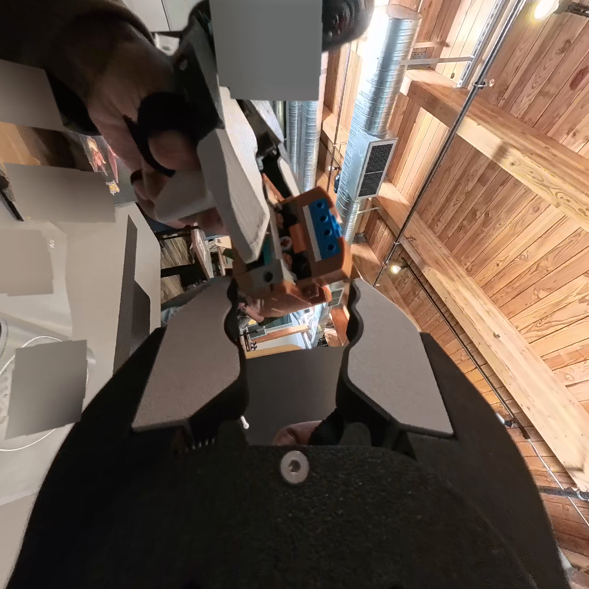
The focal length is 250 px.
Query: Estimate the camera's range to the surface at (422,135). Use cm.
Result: 285.2 cm.
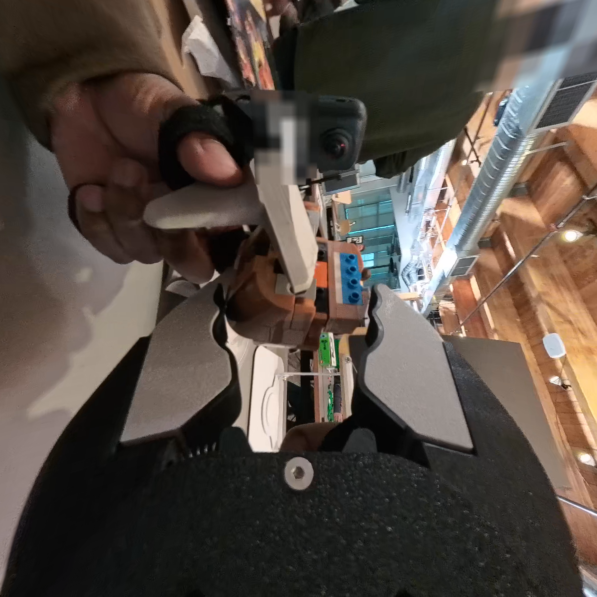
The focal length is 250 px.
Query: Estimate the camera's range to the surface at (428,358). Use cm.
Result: 8.2 cm.
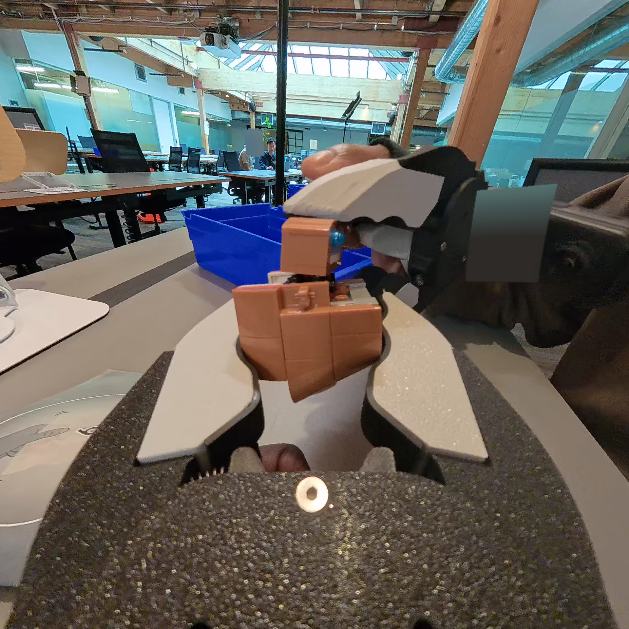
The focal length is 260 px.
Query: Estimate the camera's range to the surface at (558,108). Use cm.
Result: 293.7 cm.
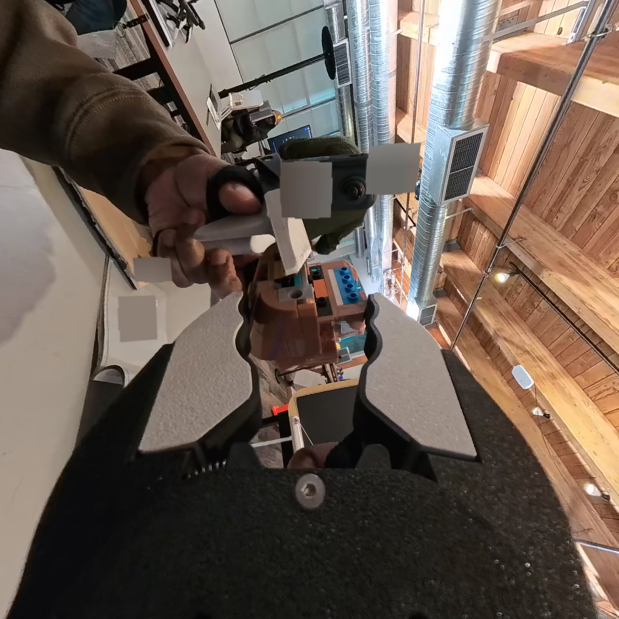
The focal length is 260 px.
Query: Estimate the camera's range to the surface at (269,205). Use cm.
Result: 13.3 cm.
